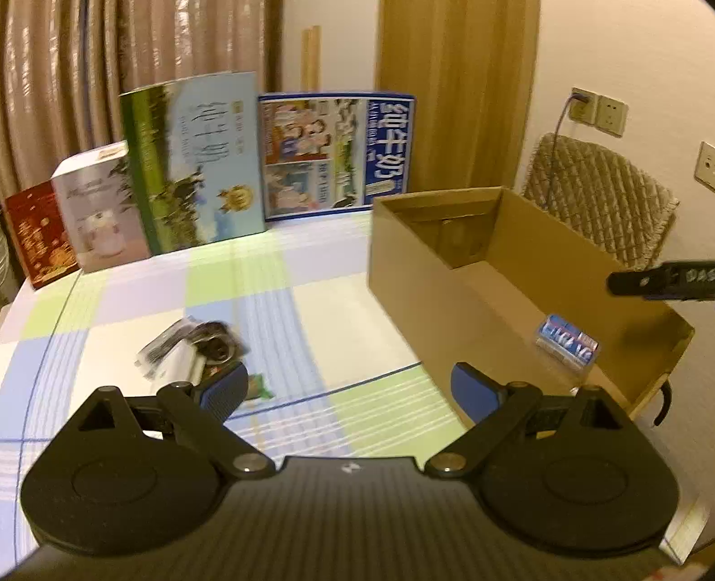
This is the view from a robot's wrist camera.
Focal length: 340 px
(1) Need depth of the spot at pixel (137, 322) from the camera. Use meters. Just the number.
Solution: 0.369
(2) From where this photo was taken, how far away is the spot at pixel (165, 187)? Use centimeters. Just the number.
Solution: 42.9
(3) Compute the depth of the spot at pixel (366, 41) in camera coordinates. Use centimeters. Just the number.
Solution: 57.1
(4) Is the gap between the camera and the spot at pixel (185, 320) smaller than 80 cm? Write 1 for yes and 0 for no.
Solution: 1
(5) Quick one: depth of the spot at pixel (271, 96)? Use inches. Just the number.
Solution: 18.0
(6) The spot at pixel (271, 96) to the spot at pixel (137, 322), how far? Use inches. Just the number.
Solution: 15.3
